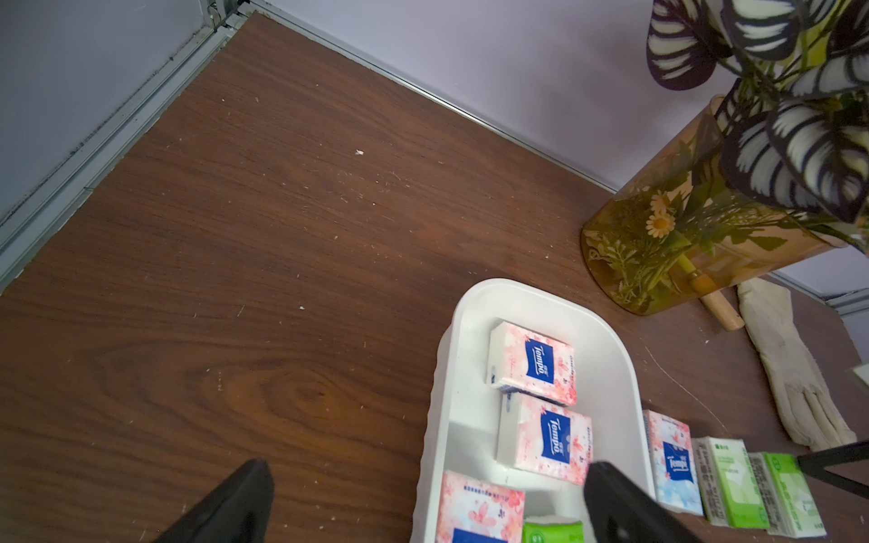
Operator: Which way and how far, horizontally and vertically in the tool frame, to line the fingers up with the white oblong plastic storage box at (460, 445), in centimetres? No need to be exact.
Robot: right by 2, then down by 12
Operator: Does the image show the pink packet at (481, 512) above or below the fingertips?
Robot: below
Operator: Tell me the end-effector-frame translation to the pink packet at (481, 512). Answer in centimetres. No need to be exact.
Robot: right by 3, then down by 10, then forward by 4
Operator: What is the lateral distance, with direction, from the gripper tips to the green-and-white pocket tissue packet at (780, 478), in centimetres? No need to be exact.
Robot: right by 37
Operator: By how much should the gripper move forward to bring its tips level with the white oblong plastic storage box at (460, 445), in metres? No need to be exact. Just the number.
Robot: 0.10
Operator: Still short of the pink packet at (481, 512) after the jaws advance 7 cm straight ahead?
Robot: no
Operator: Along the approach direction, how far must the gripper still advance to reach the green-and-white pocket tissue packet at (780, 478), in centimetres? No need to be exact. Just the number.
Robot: 14
